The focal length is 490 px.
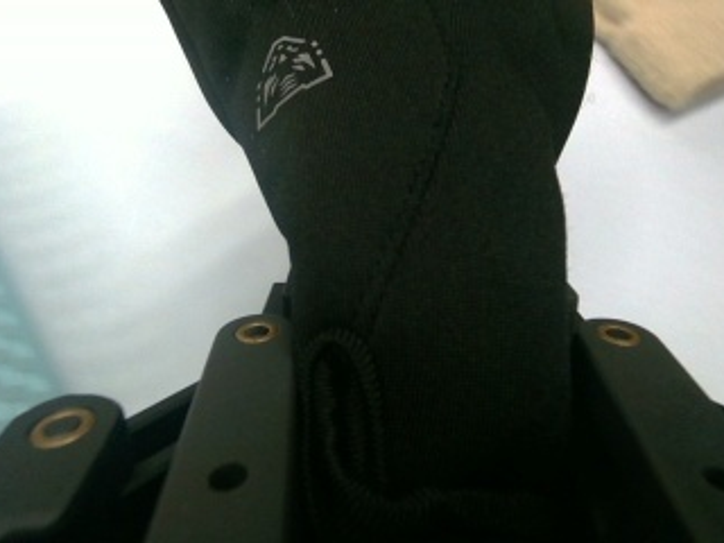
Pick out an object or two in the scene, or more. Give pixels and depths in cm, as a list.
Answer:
- glove (431, 170): 7.2 cm

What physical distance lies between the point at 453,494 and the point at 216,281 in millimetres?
170

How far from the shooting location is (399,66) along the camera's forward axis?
0.077m

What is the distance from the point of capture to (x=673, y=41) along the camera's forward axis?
0.241m

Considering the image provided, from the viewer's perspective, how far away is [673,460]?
0.054 m

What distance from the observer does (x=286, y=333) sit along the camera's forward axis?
0.082 m

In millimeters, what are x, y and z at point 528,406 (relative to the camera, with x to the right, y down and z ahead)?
(24, 19, 70)

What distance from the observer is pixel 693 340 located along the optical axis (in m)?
0.208

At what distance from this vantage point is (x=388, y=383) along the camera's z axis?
0.225 ft

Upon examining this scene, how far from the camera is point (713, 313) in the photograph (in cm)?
21.2

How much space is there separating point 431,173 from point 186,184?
189 mm

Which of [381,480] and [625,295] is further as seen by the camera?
[625,295]

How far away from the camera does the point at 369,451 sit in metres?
0.068

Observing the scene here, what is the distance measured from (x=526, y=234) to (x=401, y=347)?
0.025 metres

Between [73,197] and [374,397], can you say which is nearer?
[374,397]

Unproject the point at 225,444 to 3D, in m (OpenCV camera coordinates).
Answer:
(-0.016, 0.020, 0.058)

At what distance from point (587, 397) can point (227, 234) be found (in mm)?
183

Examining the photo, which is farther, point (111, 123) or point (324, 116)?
point (111, 123)
